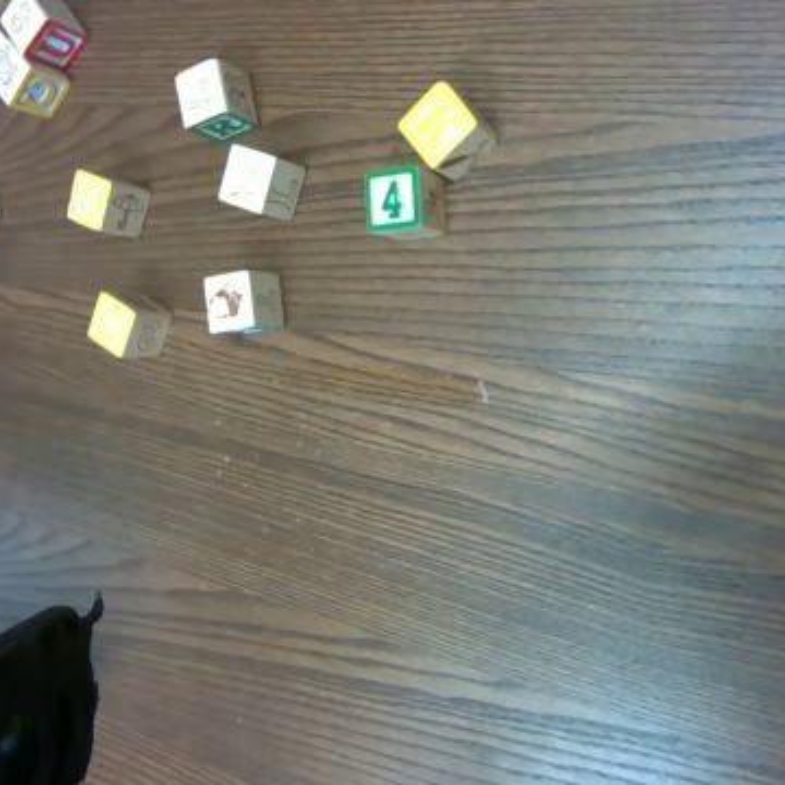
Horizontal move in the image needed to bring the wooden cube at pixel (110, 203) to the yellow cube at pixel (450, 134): right.
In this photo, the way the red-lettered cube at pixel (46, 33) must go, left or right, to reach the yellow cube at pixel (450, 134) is right.
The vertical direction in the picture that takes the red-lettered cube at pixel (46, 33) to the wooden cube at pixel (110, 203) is down.
